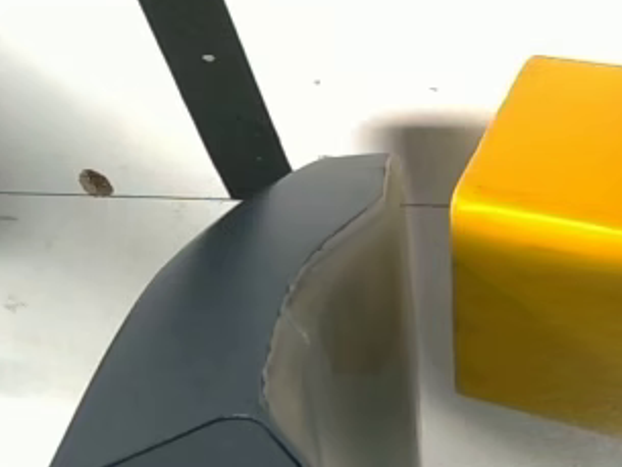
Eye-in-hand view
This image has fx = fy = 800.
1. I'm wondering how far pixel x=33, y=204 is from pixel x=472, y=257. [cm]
about 15.0 cm
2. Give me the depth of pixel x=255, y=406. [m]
about 0.076 m
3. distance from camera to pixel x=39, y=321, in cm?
about 26.2 cm
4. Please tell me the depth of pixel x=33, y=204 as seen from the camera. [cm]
about 22.0 cm
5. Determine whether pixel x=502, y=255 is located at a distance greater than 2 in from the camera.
yep
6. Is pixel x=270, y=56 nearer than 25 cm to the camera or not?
yep
